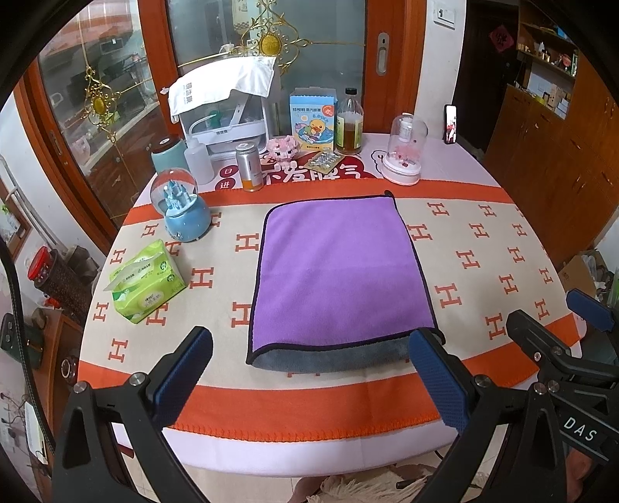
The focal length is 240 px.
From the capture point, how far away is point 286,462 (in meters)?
0.232

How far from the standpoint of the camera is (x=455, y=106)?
0.630 meters

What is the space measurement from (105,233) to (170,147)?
3.079 feet

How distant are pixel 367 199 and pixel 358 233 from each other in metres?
0.107

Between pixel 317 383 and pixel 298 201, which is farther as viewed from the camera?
pixel 298 201

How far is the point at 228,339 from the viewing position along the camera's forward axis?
0.340 metres

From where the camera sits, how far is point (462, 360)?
0.300 metres

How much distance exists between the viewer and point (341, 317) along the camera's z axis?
354 mm

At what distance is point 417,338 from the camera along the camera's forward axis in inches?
3.95

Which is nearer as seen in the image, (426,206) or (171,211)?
(171,211)

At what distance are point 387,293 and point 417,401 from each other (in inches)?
7.13

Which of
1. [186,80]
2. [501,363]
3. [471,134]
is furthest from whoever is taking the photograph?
[471,134]

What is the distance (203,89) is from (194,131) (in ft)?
0.426

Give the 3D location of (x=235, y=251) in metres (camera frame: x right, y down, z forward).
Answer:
(-0.137, -0.020, 0.439)

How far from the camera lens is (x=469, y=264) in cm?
40.4

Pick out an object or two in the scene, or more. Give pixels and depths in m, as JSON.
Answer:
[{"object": "orange-bottomed can", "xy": [250, 166], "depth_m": 0.494}, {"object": "duck-print box", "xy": [313, 117], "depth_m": 0.568}, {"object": "blue snow globe", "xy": [180, 211], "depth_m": 0.406}, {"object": "counter", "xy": [483, 240], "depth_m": 0.439}, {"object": "green tissue pack", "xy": [145, 281], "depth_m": 0.333}, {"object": "towel", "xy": [337, 271], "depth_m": 0.402}]

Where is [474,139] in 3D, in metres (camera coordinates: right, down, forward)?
(2.160, -1.598, 2.220)

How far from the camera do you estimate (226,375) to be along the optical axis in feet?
1.006
